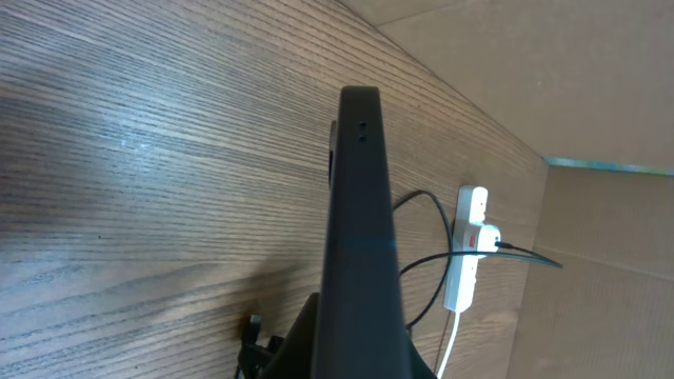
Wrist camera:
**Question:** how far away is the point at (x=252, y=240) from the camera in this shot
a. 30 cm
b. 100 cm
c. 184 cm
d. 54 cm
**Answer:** a. 30 cm

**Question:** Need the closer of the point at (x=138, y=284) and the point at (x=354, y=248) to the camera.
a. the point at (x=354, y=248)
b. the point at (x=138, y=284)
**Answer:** a. the point at (x=354, y=248)

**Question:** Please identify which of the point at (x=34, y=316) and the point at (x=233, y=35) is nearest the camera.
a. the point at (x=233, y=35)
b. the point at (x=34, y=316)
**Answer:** b. the point at (x=34, y=316)

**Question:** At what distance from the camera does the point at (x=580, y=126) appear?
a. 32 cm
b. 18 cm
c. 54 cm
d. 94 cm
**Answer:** c. 54 cm

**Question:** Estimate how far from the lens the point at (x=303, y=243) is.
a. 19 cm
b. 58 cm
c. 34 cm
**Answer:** c. 34 cm

